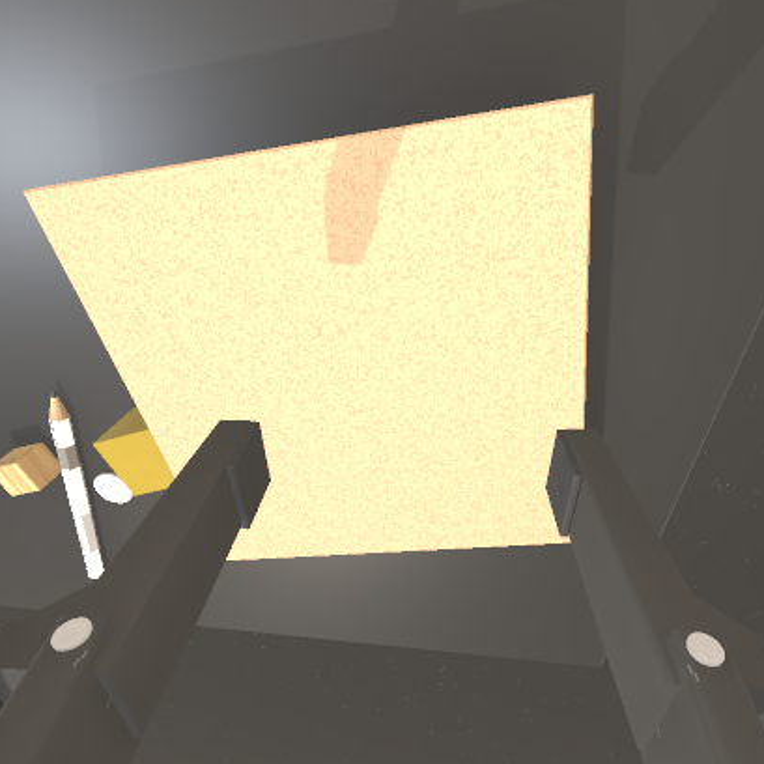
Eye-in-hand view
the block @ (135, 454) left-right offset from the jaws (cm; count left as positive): 12
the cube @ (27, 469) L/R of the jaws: left
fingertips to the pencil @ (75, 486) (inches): 9
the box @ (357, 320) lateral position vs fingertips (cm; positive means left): 2
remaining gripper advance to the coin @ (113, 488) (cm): 10
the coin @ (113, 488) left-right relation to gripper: left
